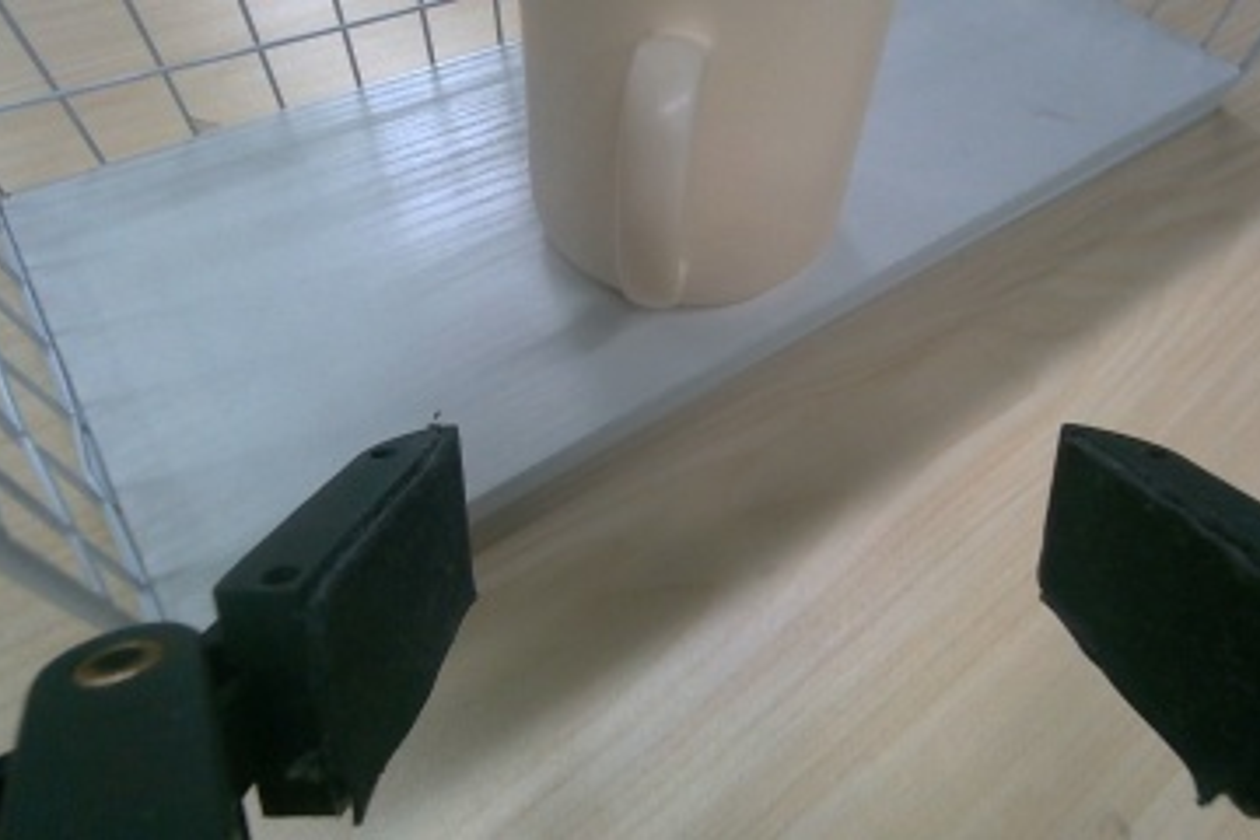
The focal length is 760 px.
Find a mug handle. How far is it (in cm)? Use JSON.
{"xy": [659, 96], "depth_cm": 12.8}
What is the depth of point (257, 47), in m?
0.221
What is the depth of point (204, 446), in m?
0.166
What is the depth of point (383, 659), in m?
0.074
